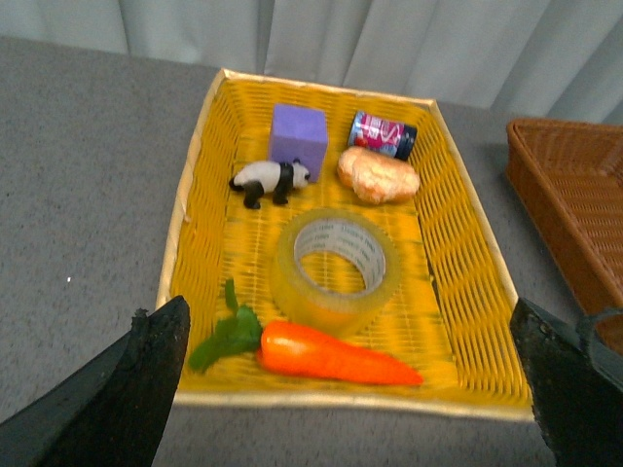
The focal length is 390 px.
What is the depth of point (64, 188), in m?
0.397
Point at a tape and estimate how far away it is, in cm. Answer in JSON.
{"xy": [343, 233], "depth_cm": 37.2}
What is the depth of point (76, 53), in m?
0.547
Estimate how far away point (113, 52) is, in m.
0.566
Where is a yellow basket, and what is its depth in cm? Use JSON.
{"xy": [444, 325], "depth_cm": 37.4}
